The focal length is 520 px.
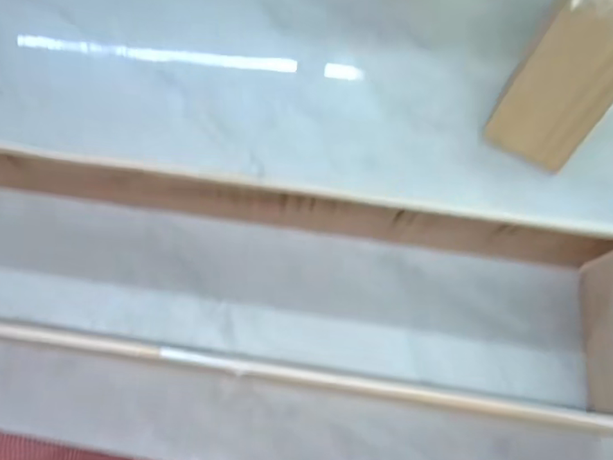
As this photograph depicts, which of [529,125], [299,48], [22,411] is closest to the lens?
[22,411]

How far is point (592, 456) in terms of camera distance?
39.0 cm

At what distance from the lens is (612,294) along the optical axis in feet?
1.327

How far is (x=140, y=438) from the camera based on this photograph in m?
0.375

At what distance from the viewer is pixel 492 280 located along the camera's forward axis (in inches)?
17.17

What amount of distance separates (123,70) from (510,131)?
14.20 inches

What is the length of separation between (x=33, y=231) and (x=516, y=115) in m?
0.432

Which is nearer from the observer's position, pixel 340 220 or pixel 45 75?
pixel 340 220

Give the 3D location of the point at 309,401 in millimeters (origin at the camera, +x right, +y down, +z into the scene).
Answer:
(1, 132, 395)

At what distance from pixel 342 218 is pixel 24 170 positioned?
10.02 inches

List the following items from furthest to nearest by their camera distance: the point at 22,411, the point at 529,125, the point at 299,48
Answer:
the point at 299,48 > the point at 529,125 > the point at 22,411

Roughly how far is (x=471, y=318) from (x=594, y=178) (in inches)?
6.77

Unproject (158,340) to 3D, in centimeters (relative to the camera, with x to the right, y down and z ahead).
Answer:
(-11.8, 8.7, 40.0)

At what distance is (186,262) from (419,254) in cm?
19.5

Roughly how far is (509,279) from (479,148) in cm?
12.0

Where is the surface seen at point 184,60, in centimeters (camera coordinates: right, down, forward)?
(-12.0, -16.6, 49.8)

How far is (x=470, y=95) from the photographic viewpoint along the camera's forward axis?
493 mm

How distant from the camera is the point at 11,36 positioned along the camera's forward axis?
48.8 cm

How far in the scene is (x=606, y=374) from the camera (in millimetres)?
399

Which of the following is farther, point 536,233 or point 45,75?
point 45,75

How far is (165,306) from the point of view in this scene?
0.413 meters

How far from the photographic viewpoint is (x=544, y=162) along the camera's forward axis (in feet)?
1.546
